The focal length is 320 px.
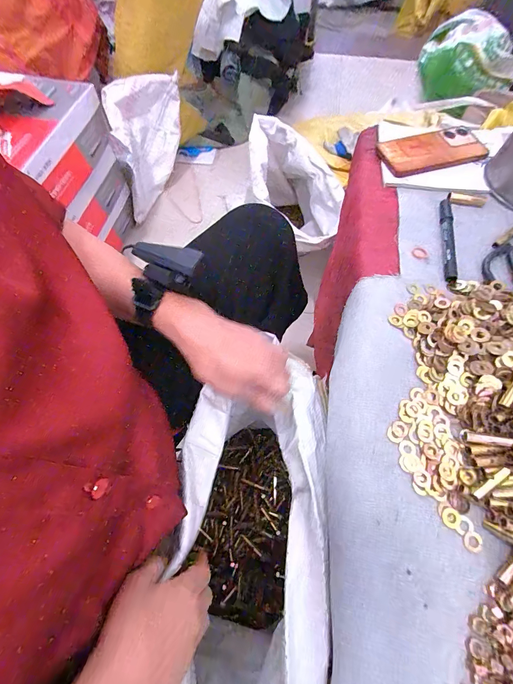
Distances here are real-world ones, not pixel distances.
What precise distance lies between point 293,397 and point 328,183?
0.530 m

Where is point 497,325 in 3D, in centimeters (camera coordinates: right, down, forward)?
(25.6, -1.7, 33.6)

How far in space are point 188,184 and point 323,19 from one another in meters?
1.221

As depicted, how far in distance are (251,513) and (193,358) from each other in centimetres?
36.8

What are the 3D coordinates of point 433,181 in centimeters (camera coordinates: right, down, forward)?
(26.2, -23.7, 46.8)

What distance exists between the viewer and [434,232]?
1.385 ft

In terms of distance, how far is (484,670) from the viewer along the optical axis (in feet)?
0.776

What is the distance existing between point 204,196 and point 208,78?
0.404m

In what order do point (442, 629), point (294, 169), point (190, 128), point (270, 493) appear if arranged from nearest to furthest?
point (442, 629) → point (270, 493) → point (294, 169) → point (190, 128)

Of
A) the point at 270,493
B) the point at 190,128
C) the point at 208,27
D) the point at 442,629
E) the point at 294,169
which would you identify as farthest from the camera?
the point at 190,128

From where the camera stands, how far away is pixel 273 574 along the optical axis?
0.512 metres

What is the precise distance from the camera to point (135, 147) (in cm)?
94.3

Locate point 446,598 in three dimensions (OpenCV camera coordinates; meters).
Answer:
(0.156, 0.211, 0.259)

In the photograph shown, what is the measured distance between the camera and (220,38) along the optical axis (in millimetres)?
975

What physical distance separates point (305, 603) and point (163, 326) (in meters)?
0.293

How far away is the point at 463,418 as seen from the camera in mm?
320

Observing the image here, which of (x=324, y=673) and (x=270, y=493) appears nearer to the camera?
(x=324, y=673)

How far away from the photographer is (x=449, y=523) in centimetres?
28.4

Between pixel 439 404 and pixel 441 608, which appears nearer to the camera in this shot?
pixel 441 608

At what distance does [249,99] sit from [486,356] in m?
1.144

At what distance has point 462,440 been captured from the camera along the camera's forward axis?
0.310 metres

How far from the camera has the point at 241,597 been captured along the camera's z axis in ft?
1.680

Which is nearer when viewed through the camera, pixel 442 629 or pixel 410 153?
pixel 442 629
